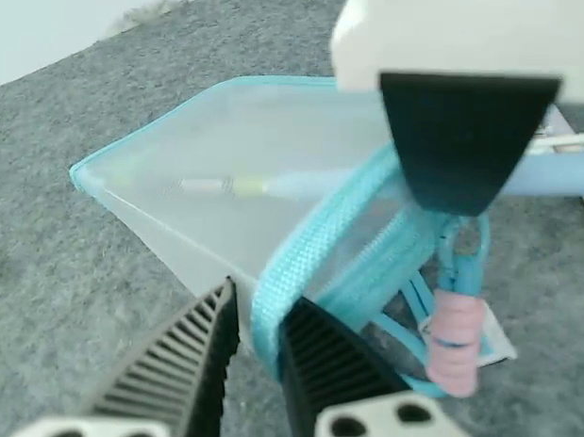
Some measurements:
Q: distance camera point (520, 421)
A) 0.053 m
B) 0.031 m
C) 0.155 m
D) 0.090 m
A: C) 0.155 m
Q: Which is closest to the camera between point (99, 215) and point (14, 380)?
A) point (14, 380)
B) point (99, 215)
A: A) point (14, 380)
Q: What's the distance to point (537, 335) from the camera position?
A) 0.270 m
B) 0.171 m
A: B) 0.171 m
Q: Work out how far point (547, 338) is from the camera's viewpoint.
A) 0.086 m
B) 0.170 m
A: B) 0.170 m
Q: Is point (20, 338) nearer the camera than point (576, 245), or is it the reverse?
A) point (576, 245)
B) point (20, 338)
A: A) point (576, 245)
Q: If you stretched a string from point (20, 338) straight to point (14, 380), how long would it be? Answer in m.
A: 0.023 m.
